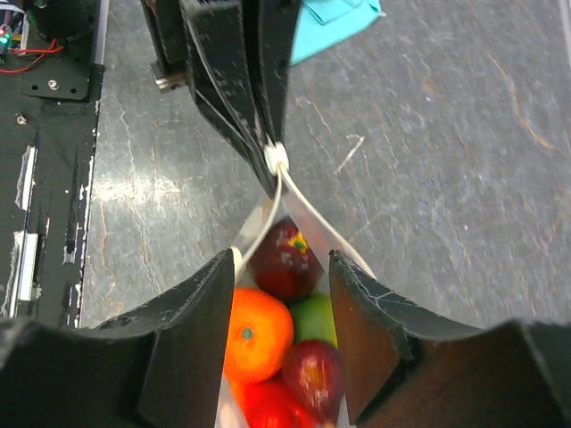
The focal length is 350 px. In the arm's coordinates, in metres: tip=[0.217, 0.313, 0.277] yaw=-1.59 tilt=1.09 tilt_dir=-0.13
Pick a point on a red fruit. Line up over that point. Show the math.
Red fruit: pixel (284, 267)
Spot straight below the gripper: (235, 272)
Error right in the image ≈ 0.030 m
Error up in the image ≈ 0.002 m
Image right, in the arm's axes = (cos(yaw), sin(yaw)) = (cos(-1.59), sin(-1.59)) = (-0.019, -1.000)
Image up, in the arm's axes = (-sin(yaw), cos(yaw)) = (1.000, -0.019)
Move = error right · image right + error up · image up = 0.030 · (-0.019, -1.000) + 0.002 · (1.000, -0.019) = (0.001, -0.030) m
Goal = tip + move = (0.217, 0.313) + (0.001, -0.030) = (0.218, 0.283) m
Length of the move = √(0.001² + (-0.030)²) = 0.030 m
Lined up before the move (within 0.02 m)? 0.030 ≥ 0.02, so no
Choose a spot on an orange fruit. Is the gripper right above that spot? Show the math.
Orange fruit: pixel (260, 330)
Spot straight below the gripper: (235, 272)
Error right in the image ≈ 0.012 m
Error up in the image ≈ -0.049 m
Image right, in the arm's axes = (cos(yaw), sin(yaw)) = (cos(-1.59), sin(-1.59)) = (-0.019, -1.000)
Image up, in the arm's axes = (-sin(yaw), cos(yaw)) = (1.000, -0.019)
Move = error right · image right + error up · image up = 0.012 · (-0.019, -1.000) + (-0.049) · (1.000, -0.019) = (-0.049, -0.011) m
Goal = tip + move = (0.217, 0.313) + (-0.049, -0.011) = (0.168, 0.302) m
Length of the move = √((-0.049)² + (-0.011)²) = 0.050 m
Lined up (within 0.02 m)? 0.050 ≥ 0.02, so no
